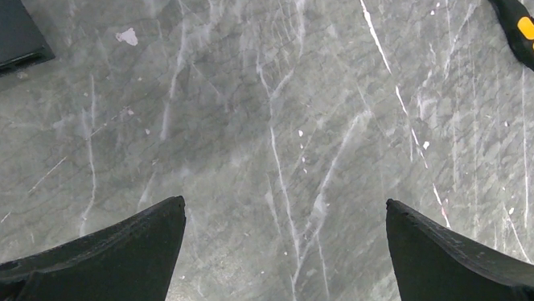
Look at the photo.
State whether the screwdriver at (x=527, y=37) appears left or right of the gripper. Answer: Easy: right.
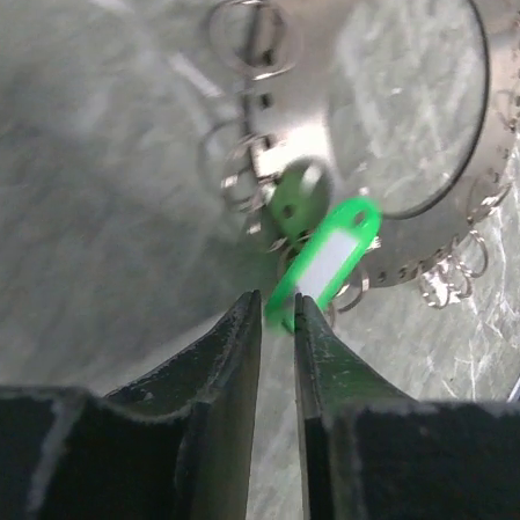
State whether the green tag at (x=335, y=248) appears left or right of the gripper. Answer: Easy: right.
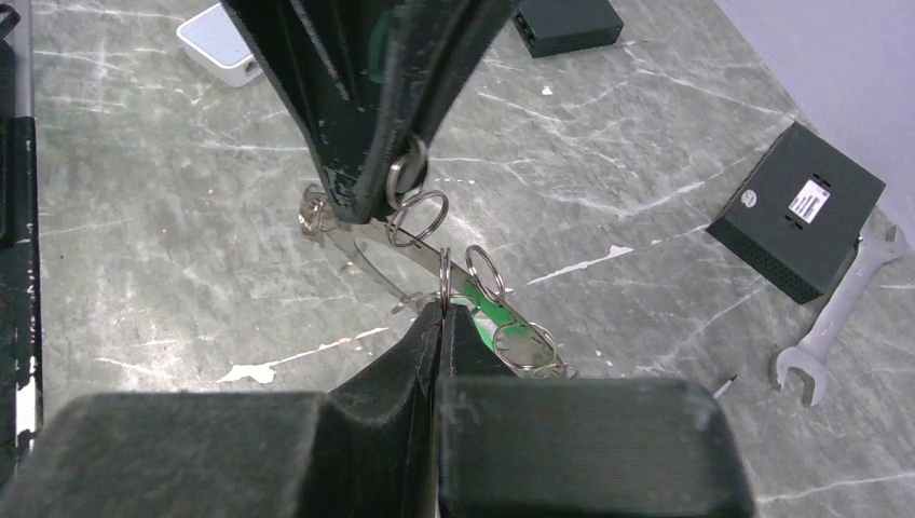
State whether the black box at (x=789, y=221) appears left or right of the gripper. Answer: Easy: right.
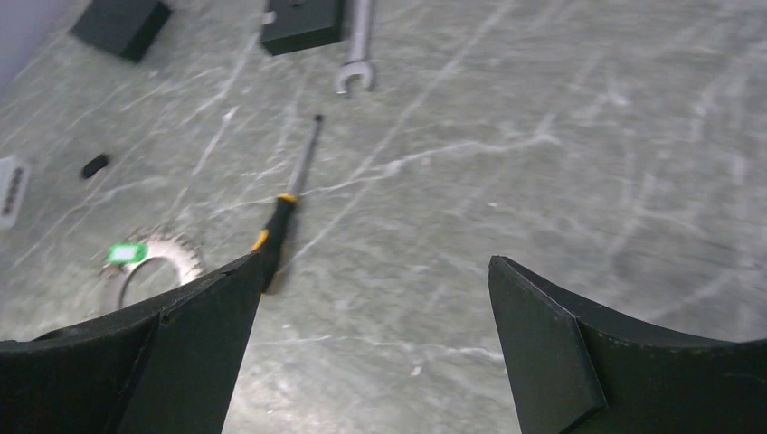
State whether the green tag at (x=126, y=252) appears left or right of the gripper. Answer: Easy: left.
